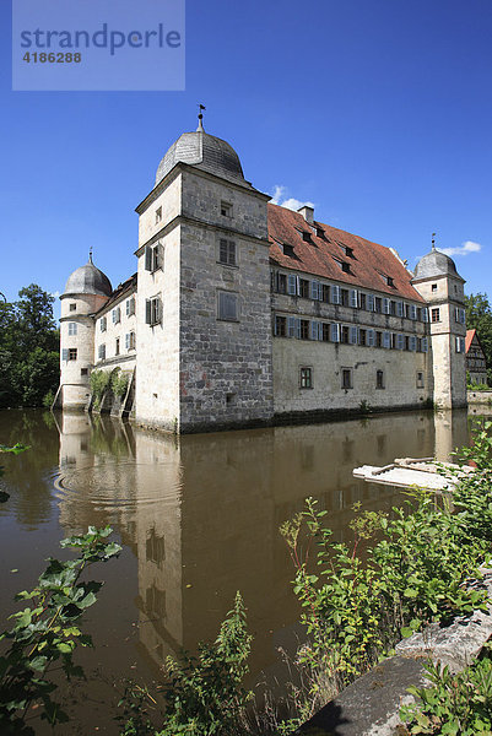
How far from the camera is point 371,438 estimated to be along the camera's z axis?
1402cm

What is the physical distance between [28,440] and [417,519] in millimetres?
14401

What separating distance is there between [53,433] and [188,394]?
6.20m

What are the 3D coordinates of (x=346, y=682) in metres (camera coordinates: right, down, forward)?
(0.57, 1.79, 2.24)

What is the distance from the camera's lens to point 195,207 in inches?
647

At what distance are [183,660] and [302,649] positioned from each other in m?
0.97

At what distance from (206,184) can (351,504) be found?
1501 centimetres

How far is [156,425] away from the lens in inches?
669

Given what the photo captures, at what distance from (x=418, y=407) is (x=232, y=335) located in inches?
722

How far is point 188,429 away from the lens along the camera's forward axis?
1525 cm

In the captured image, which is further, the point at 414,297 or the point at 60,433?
the point at 414,297

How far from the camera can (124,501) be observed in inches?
257

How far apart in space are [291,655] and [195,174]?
1720 centimetres

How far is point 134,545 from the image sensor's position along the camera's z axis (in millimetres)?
4746

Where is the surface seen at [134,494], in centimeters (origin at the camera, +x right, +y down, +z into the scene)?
(-195, 222, 689)

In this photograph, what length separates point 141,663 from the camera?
276cm

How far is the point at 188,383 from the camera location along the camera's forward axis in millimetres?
15531

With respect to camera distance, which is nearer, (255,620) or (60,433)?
(255,620)

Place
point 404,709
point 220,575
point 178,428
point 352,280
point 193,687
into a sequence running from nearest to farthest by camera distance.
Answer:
point 404,709 → point 193,687 → point 220,575 → point 178,428 → point 352,280

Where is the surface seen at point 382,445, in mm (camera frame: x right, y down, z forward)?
(4249, 2430, 12289)

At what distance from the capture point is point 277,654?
2.86 m

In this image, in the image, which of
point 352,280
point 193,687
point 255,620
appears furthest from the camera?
point 352,280

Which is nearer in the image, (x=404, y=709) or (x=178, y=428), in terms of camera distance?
(x=404, y=709)
